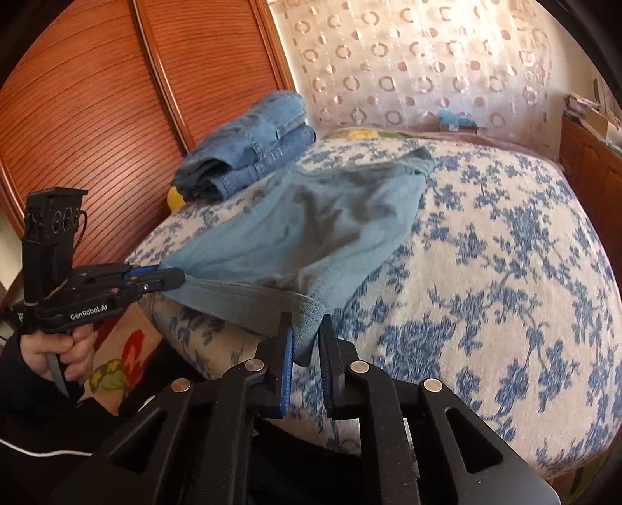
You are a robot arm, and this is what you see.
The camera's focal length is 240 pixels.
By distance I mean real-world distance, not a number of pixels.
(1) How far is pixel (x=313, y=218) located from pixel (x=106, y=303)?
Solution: Approximately 8.1 inches
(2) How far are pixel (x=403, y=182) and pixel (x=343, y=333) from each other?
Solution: Approximately 7.2 inches
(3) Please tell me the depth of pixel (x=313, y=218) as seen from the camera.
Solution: Approximately 9.7 inches
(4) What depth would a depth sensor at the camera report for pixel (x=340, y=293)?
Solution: Approximately 6.1 inches
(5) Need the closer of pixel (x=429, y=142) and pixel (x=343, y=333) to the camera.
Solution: Pixel (x=343, y=333)
